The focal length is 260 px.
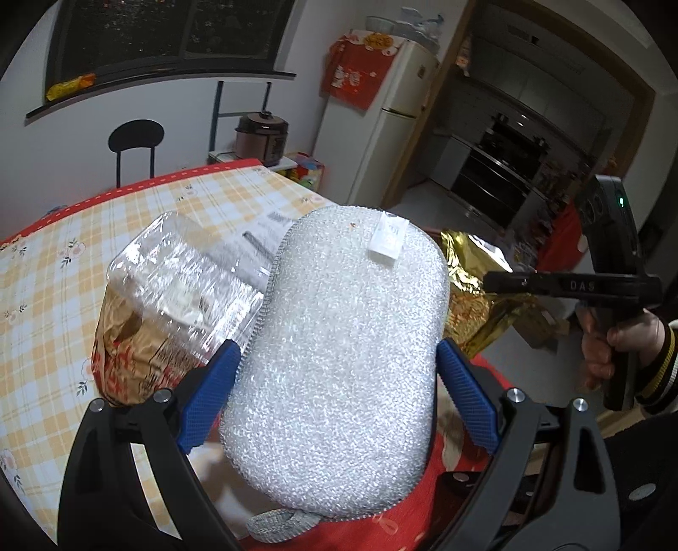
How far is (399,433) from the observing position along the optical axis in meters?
0.08

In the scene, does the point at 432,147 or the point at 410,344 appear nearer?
the point at 410,344

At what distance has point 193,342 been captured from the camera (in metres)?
0.20

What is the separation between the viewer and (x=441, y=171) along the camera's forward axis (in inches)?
120.40

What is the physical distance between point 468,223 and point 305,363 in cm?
312.7

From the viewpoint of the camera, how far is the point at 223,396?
0.08 metres

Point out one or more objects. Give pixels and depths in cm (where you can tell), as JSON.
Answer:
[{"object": "gold foil wrapper", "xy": [469, 304], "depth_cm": 21.7}, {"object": "clear plastic tray", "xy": [186, 275]}, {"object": "brown printed bag", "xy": [131, 361], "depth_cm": 15.7}]

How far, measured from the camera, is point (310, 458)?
7.2cm

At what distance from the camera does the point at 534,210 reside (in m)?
2.46

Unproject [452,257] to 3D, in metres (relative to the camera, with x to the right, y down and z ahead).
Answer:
(0.106, -0.014, 0.230)

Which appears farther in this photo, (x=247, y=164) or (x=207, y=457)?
(x=247, y=164)

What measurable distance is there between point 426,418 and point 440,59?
6.938 ft

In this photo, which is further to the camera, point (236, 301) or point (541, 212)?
point (541, 212)

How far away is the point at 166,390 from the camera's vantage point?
0.07 metres

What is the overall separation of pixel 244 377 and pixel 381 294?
66mm

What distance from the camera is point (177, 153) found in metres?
1.11

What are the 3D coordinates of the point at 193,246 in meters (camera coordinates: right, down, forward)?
(-0.152, -0.026, 0.243)

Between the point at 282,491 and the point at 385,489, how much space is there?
3.6cm
